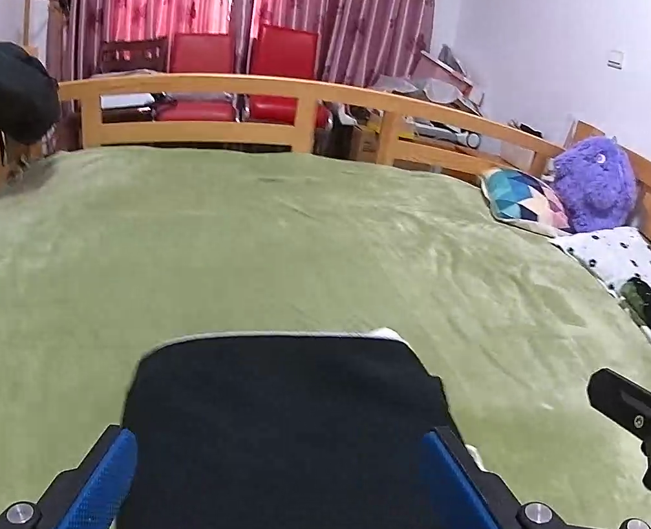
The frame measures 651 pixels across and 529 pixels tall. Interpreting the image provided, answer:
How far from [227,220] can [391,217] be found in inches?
14.87

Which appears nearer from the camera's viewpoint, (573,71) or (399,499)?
(399,499)

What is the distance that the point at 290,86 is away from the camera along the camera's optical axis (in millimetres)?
1060

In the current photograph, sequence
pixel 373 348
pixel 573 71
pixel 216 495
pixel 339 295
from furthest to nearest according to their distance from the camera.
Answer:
pixel 573 71 > pixel 339 295 > pixel 373 348 > pixel 216 495

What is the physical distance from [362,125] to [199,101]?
0.826 m

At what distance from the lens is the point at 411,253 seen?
778 mm

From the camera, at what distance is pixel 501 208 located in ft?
3.644

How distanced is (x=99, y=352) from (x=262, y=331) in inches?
8.22

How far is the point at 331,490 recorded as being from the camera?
271 mm

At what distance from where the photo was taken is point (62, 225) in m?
0.661

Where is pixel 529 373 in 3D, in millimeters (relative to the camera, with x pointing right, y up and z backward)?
(311, -151, -525)

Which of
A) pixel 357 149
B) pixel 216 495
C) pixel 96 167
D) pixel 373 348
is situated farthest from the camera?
pixel 357 149

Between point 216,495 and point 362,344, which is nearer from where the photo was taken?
point 216,495

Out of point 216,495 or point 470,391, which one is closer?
point 216,495

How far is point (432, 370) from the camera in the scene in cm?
49.4

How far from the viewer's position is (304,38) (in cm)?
204.9

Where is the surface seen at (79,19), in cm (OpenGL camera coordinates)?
(-143.4, 162.3, -177.4)

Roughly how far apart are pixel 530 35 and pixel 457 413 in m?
2.115

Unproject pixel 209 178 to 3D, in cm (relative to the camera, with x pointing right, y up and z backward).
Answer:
(-27.9, 21.7, -92.9)

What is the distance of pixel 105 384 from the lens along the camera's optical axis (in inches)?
14.66

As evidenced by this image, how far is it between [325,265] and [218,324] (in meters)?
0.239

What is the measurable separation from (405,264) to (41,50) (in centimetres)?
264.0

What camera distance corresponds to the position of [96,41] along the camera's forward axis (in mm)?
1876
